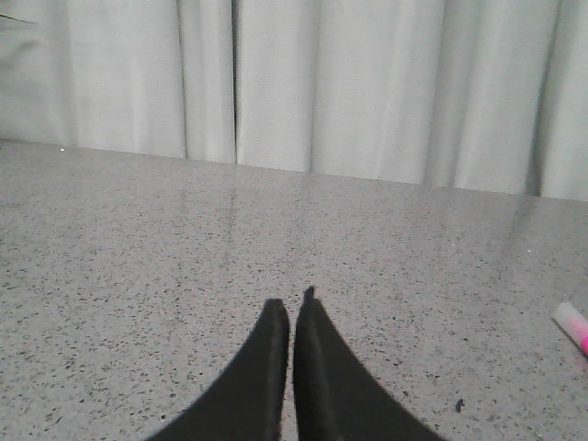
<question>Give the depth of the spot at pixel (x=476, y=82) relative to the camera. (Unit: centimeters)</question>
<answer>That's 56.8cm.</answer>
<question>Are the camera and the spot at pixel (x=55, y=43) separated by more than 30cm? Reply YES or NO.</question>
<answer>YES</answer>
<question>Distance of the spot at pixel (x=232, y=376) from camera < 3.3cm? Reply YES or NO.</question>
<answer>NO</answer>
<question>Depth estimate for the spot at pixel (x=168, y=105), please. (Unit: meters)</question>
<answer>The camera is 0.611m from the spot at pixel (x=168, y=105).</answer>
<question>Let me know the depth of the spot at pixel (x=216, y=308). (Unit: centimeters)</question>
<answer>30.1cm.</answer>
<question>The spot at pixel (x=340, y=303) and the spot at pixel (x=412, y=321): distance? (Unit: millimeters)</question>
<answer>About 49mm apart.</answer>
